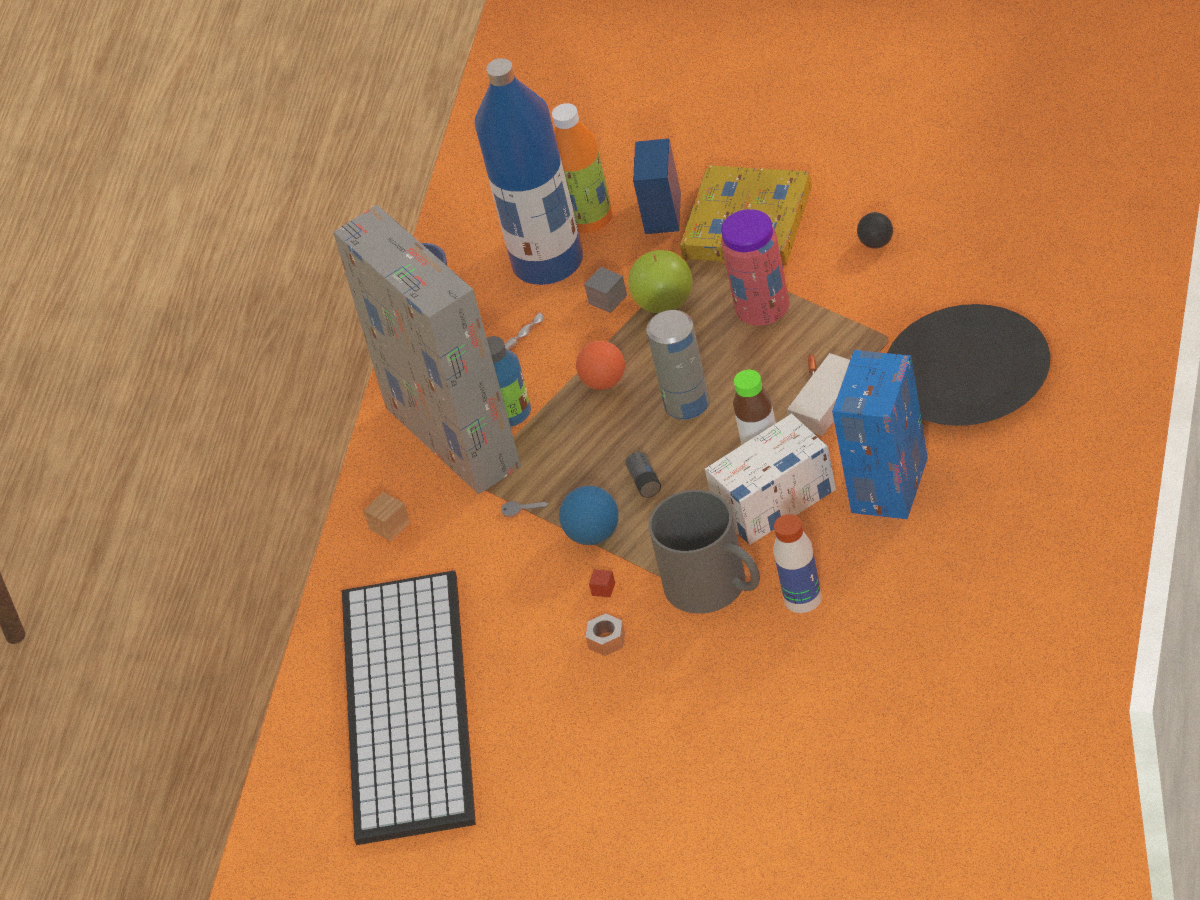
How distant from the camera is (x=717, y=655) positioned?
4.58m

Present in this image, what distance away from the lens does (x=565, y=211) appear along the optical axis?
496.3 cm

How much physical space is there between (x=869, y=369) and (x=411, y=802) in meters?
0.69

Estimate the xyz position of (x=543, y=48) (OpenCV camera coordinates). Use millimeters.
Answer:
(-71, -506, 5310)

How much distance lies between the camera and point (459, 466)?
4.80m

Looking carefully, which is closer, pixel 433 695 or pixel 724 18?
pixel 433 695

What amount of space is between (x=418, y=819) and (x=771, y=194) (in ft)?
3.19

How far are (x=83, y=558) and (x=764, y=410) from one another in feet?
4.82

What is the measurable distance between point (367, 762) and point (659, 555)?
0.39 m

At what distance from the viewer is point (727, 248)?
15.858ft

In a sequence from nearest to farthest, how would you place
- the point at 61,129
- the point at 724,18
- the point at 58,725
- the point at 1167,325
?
1. the point at 1167,325
2. the point at 724,18
3. the point at 58,725
4. the point at 61,129

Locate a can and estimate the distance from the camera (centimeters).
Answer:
(678,364), 475.6 centimeters

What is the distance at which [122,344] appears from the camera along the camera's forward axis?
612.5cm

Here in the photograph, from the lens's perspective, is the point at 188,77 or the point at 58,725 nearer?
the point at 58,725

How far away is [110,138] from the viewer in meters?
6.44

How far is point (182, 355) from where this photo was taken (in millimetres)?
6088

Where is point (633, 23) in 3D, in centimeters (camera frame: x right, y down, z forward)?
(4.2, -53.8, 531.3)

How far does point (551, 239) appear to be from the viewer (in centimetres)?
497.0
